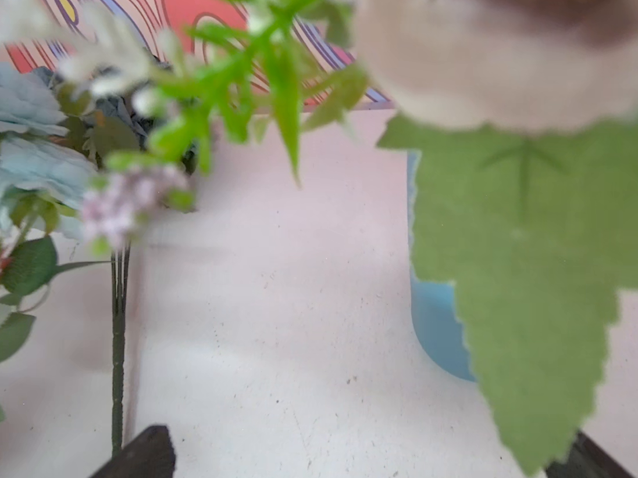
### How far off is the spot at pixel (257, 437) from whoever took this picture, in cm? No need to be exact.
28 centimetres

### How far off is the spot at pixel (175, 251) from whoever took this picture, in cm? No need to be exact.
40 centimetres

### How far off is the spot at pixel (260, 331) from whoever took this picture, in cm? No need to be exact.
33 centimetres

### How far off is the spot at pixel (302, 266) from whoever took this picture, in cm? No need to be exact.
35 centimetres

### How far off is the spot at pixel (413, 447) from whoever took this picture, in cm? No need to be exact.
25 centimetres

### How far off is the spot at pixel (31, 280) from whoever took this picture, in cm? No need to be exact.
26 centimetres

